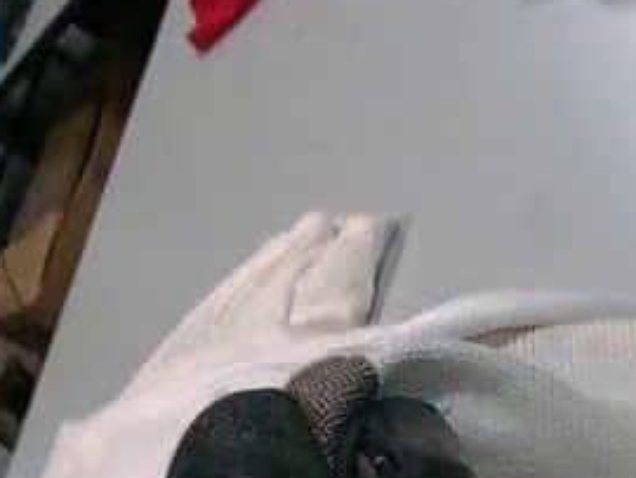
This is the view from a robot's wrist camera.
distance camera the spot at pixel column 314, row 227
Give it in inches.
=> 18 inches.
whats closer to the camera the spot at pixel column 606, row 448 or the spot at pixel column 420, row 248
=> The spot at pixel column 606, row 448.
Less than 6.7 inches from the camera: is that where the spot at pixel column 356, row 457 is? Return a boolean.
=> True
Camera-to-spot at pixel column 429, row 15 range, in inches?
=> 20 inches.
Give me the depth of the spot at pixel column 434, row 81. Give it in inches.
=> 19 inches.
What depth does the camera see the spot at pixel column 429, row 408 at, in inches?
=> 4 inches.
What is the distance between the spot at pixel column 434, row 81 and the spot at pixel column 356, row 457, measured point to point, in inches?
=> 16 inches.
